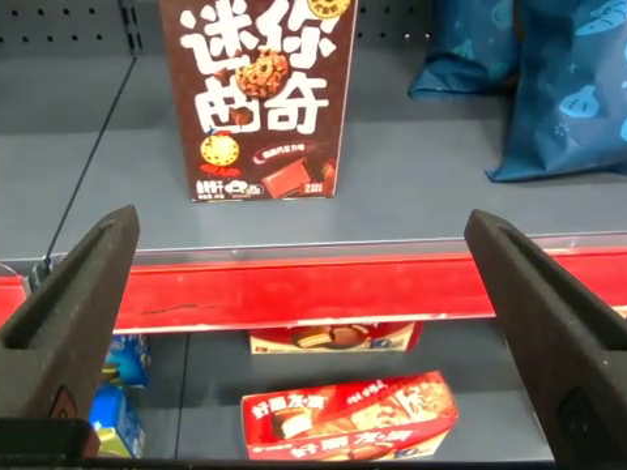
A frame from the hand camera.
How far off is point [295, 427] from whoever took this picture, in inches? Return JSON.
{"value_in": 19.1}
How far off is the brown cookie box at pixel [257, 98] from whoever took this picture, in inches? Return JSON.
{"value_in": 9.3}
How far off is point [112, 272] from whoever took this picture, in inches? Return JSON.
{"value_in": 4.0}
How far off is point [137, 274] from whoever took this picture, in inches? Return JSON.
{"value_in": 9.0}
